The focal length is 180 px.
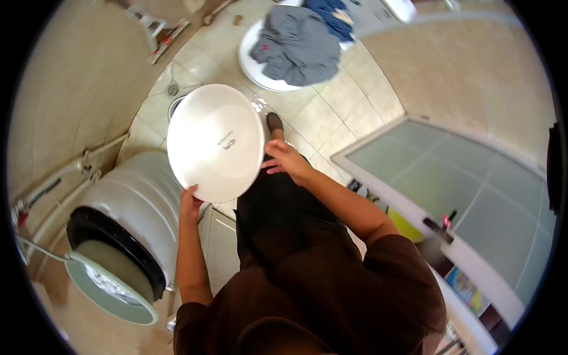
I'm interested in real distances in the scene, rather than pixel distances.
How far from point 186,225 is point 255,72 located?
0.62m

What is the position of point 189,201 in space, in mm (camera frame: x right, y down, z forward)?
(-283, 100, 480)

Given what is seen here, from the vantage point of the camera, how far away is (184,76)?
90.2 centimetres

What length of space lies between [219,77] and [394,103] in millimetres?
1392

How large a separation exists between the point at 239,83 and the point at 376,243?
1076 mm

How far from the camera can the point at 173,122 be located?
49.8cm

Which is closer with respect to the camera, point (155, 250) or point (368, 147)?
point (155, 250)

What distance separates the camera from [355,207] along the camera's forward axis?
1.150 feet

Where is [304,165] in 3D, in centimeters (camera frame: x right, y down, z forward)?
(4.3, -0.5, 40.2)

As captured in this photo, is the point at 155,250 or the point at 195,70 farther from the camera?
the point at 195,70

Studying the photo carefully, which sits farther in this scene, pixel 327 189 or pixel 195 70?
pixel 195 70

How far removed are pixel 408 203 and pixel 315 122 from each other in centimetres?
81.9

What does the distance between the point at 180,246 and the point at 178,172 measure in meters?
0.25

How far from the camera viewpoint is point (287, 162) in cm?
40.9

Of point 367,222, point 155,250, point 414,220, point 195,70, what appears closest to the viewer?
point 367,222

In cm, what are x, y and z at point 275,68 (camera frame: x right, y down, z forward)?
(-3.4, -39.3, 64.0)

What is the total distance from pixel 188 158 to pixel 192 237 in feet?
0.85

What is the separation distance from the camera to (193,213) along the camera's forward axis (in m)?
0.48

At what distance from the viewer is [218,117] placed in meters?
0.61

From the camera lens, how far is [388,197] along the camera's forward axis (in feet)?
2.47

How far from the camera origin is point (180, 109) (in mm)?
485

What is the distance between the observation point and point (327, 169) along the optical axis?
138.0 centimetres

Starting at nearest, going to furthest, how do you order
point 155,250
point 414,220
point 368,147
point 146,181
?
point 155,250 → point 414,220 → point 146,181 → point 368,147
